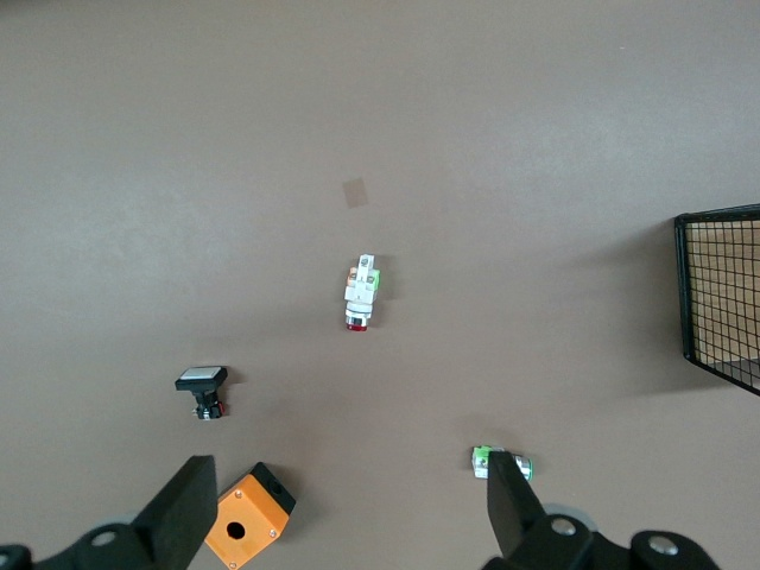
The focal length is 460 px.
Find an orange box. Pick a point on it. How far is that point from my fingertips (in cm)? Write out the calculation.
Where the fingertips would meet: pixel (354, 464), depth ≈ 16.4 cm
Orange box: pixel (249, 517), depth ≈ 50.9 cm
Ahead = object depth - fingertip depth = 50.9 - 16.4 = 34.5 cm
Right of the fingertips ≈ -13.9 cm
Down from the fingertips ≈ 19.0 cm
Straight-line distance = sqrt(ahead^2 + right^2 + down^2) = sqrt(34.5^2 + (-13.9)^2 + 19.0^2) = 41.8 cm
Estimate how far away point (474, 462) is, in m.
0.53
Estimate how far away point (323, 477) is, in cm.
56.4
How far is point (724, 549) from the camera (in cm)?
52.4
